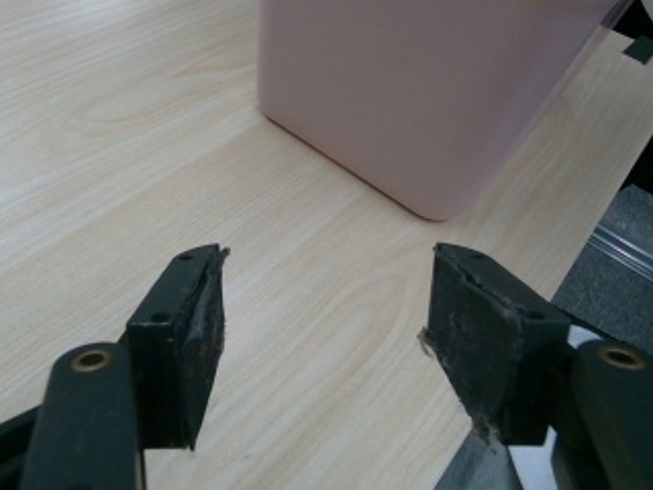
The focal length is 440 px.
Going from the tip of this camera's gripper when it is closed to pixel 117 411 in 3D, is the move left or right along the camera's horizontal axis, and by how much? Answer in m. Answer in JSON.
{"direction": "left", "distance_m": 0.028}

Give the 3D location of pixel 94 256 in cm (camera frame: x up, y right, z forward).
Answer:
(-0.5, -10.7, 19.8)

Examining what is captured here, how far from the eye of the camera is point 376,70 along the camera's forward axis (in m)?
0.207

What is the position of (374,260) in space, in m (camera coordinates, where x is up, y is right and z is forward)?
(-0.008, 0.024, 0.226)

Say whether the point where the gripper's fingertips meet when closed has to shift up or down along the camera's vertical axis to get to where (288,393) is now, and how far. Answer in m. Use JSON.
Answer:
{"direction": "down", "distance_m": 0.052}

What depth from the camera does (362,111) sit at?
226 mm

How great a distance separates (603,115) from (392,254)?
0.233 m

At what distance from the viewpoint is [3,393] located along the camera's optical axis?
0.513 feet

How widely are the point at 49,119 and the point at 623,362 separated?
28.3 cm

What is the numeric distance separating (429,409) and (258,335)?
7.8 cm

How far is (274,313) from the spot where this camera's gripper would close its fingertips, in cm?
9.1

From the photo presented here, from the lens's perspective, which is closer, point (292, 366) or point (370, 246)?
point (292, 366)

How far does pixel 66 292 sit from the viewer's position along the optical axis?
0.184 m

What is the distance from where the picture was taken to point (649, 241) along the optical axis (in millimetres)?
1161

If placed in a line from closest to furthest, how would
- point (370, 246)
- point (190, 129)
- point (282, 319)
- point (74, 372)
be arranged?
point (74, 372)
point (282, 319)
point (370, 246)
point (190, 129)

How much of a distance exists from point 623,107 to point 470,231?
0.212 meters

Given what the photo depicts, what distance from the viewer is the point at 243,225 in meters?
0.224

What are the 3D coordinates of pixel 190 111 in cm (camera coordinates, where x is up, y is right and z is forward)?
(8.3, -8.4, 26.9)

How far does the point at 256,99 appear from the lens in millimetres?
287

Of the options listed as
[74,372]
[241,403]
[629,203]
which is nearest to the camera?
[74,372]

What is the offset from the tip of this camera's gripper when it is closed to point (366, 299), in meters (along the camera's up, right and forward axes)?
(-0.018, 0.017, 0.098)

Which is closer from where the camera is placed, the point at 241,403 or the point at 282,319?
the point at 241,403

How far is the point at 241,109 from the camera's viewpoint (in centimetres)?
27.8

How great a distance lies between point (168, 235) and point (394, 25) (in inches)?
5.50

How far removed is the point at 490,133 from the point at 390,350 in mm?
104

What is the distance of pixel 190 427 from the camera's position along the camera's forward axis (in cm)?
7.5

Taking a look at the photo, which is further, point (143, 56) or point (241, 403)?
point (143, 56)
